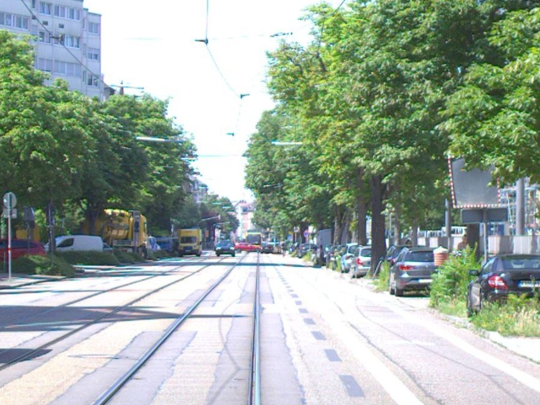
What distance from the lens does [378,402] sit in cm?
2078

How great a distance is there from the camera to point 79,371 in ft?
82.7

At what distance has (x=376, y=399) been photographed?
70.4 ft

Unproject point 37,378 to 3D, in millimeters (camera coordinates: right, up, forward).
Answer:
(-2603, -1960, 23658)

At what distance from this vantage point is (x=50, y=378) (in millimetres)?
23732

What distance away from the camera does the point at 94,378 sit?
23972 millimetres

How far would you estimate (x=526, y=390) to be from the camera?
922 inches

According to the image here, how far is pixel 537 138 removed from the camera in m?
36.6

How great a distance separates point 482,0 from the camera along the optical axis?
47.0 metres

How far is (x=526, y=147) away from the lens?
3776 centimetres
